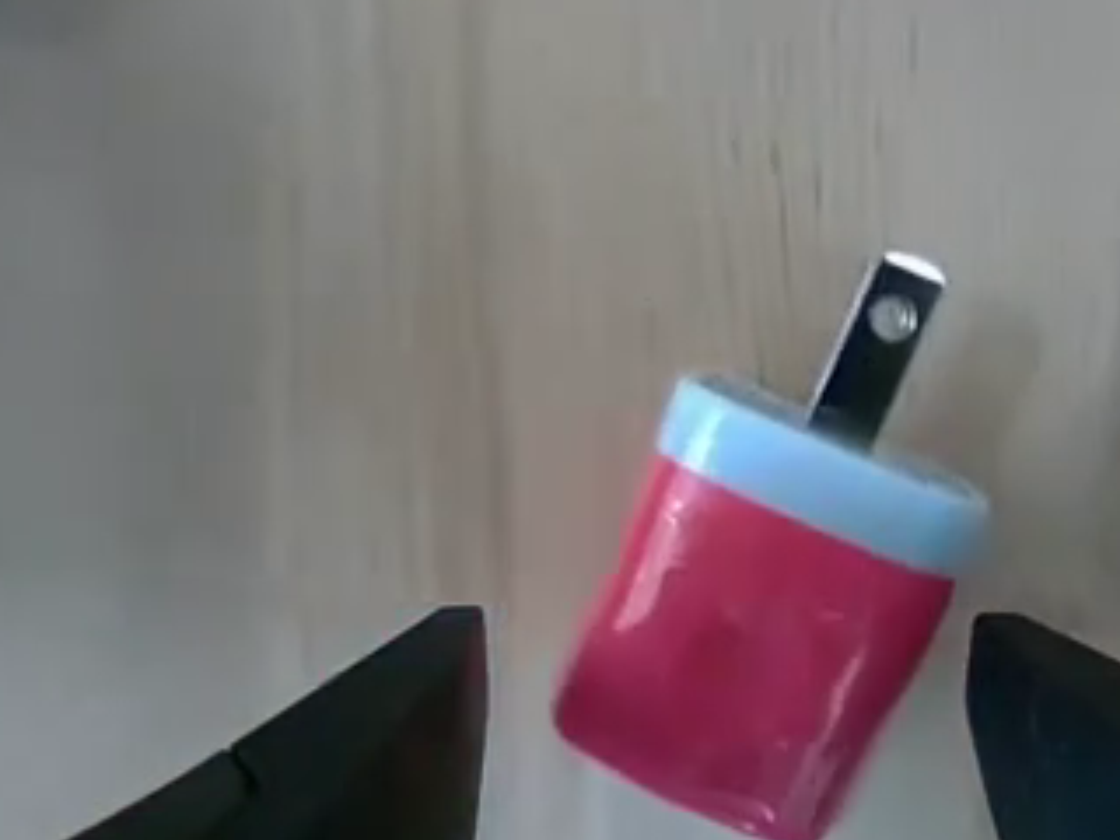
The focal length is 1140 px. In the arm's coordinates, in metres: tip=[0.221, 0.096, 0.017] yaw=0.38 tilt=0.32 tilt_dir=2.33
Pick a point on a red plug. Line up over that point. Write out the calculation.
Red plug: pixel (750, 649)
Where the gripper would land: (731, 681)
Gap right in the image ~ 0.003 m
Gap up in the image ~ 0.007 m
Image right, in the arm's axes = (cos(yaw), sin(yaw)) = (cos(0.38), sin(0.38)) = (0.929, 0.371)
Image up, in the arm's axes = (-sin(yaw), cos(yaw)) = (-0.371, 0.929)
Move = gap right * image right + gap up * image up = 0.003 * (0.929, 0.371) + 0.007 * (-0.371, 0.929) = (0.000, 0.008) m
Goal = tip + move = (0.221, 0.096) + (0.000, 0.008) = (0.221, 0.104) m
Distance to move = sqrt(0.000**2 + 0.008**2) = 0.008 m
Lined up before the move (within 0.02 m)? 0.008 < 0.02, so yes
